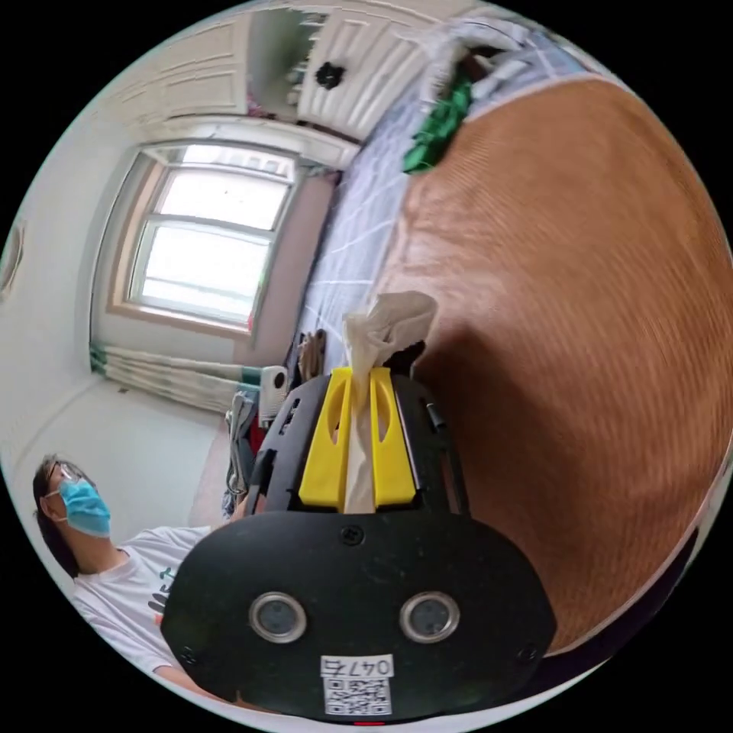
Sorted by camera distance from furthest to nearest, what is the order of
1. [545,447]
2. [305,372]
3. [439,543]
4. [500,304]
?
[305,372] > [500,304] > [545,447] > [439,543]

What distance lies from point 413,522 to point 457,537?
0.013 m

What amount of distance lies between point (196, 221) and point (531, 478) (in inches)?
148.34

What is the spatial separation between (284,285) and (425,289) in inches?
107.32

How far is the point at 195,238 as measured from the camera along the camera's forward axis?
2.091m

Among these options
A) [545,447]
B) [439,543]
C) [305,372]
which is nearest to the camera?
[439,543]

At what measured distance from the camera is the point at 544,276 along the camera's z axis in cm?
18.4

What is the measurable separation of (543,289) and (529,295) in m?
0.020

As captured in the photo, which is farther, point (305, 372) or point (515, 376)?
point (305, 372)

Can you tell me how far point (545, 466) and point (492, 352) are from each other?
5.86 inches

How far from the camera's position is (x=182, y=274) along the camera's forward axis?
86.89 inches

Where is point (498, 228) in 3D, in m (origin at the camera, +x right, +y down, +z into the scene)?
(0.209, -0.227, 0.251)

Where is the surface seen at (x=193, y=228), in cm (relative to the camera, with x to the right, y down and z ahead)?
(-236.8, -202.7, 200.6)

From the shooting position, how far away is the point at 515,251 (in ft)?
0.733

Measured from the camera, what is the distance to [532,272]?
0.199 m

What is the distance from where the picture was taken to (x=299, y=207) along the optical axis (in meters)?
2.283

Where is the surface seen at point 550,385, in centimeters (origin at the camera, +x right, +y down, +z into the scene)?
(18.8, 1.0, 16.8)

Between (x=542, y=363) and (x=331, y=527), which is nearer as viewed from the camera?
(x=331, y=527)

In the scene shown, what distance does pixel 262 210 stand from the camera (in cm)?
224.1

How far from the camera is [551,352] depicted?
172 mm

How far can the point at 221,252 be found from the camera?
2312mm

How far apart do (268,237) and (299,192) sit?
756 mm

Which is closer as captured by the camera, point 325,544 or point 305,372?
point 325,544
